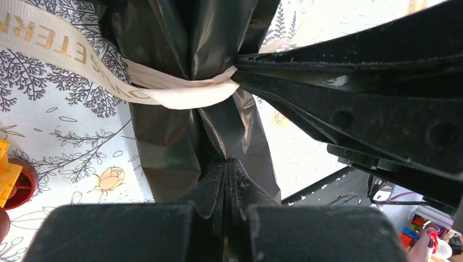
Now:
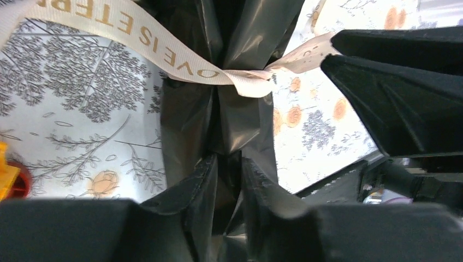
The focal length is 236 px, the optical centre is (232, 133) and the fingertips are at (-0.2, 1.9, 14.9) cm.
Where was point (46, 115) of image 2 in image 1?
[50, 111]
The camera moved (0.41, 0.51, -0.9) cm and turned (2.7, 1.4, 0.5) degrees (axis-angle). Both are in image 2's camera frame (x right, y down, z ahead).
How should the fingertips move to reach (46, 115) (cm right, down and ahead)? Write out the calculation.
In image 1: (50, 111)
Lens distortion: small
With the camera's turn undone = (50, 111) rotated by (-2.7, -1.4, -0.5) degrees = (41, 123)
Parallax in y = 123 − 115 = 8 px, too small to triangulate
Estimated depth ≈ 14.5 cm
Right of the camera ≈ -11.6 cm
Down from the camera ≈ -1.1 cm
Offset = (right, down, depth) − fingertips = (-11.6, -1.1, 14.5) − (-0.2, 1.9, 14.9) = (-11.4, -3.0, -0.4) cm
Between the fingers? no
